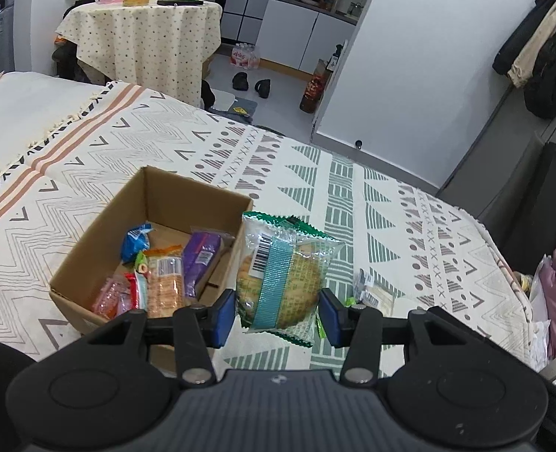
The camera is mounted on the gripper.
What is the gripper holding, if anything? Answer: A clear packet with a pale green band
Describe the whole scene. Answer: A black gripper is in the foreground over a surface covered with a white cloth that has grey, green and brown patterns. Several colourful packages are gathered on the left, and a few more lie on the cloth near the middle. Behind it is a room with a grey floor, a table with a pale patterned cover, and some clothes hanging at the upper right.
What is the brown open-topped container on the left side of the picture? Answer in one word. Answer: Box
Say which is more distant from the camera: point (355, 201) or the orange cracker pack at (166, 285). Answer: Point (355, 201) is farther.
What's the camera's distance to the dotted cloth at (147, 44)? Answer: It's roughly 62.4 cm from the lens.
